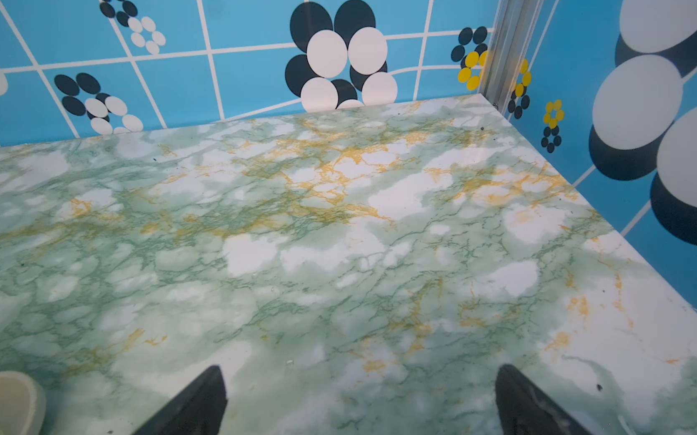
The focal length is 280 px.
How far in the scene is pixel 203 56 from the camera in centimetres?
37.6

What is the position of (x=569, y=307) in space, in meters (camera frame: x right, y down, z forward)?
(0.151, 0.058, 0.186)

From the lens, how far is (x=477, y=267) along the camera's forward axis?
21.2 cm

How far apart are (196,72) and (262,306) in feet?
1.103

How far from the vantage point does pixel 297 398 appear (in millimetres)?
163

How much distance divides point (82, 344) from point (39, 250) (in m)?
0.119

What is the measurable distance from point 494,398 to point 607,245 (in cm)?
15.8

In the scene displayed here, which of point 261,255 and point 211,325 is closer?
point 211,325

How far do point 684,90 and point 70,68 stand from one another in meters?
0.646

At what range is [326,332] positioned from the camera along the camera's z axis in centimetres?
18.6

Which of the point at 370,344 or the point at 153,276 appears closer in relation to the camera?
the point at 370,344

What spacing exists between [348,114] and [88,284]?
12.30 inches

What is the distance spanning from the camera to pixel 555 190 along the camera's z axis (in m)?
0.261

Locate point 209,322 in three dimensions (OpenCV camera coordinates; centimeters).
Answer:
(-9.5, 6.8, 19.7)

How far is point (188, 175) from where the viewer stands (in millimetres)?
311

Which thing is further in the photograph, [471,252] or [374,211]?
[374,211]

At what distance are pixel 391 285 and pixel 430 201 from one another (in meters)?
0.094

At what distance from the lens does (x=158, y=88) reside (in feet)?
1.290

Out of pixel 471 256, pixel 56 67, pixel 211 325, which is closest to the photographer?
pixel 211 325

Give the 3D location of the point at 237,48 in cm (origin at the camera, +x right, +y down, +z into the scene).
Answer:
(-14.4, -20.7, 37.4)

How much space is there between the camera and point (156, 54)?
0.369 m

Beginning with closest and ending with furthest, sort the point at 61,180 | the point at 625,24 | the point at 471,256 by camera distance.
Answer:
the point at 471,256 < the point at 625,24 < the point at 61,180

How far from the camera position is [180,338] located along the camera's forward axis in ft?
0.627
